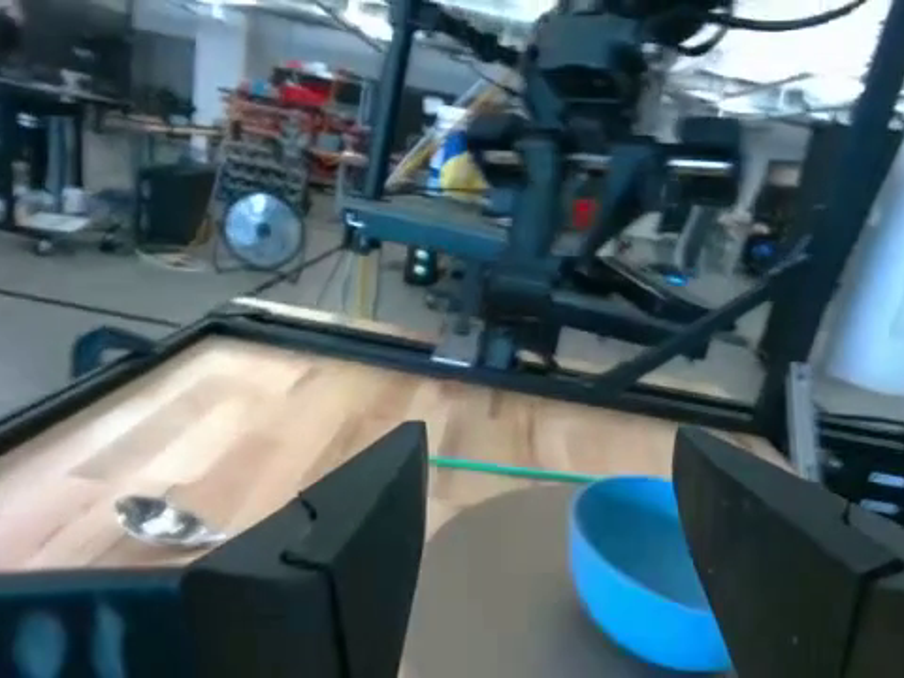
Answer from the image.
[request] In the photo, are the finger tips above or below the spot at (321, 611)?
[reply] above
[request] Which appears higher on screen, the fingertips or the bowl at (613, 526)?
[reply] the fingertips
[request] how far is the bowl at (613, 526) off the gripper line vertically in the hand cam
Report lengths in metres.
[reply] down by 0.188
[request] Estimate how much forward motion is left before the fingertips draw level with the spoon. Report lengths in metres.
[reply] 0.196
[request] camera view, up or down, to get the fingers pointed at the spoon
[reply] down
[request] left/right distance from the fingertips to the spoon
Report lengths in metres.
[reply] left by 0.206
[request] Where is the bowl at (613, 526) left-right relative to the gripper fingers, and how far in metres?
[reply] right by 0.060
